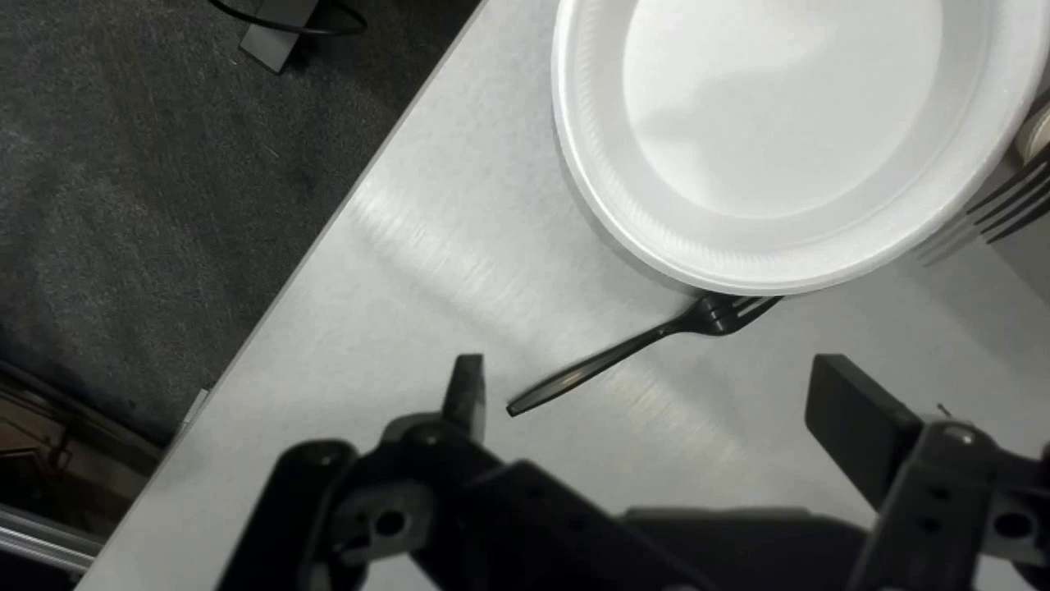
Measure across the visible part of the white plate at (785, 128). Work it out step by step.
Physical size ≈ 20.7 cm
Edge pixels: (562, 146), (1006, 146)
Apparent size = 1006 − 562 = 444 px
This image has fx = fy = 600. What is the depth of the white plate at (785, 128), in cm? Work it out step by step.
Depth = focal length × physical size ÷ apparent size = 600 × 20.7 ÷ 444 = 28.0 cm
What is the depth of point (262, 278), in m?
1.16
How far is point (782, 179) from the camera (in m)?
0.32
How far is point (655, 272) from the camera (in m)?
0.34
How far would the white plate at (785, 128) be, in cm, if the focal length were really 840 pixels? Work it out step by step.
Depth = focal length × physical size ÷ apparent size = 840 × 20.7 ÷ 444 = 39.2 cm
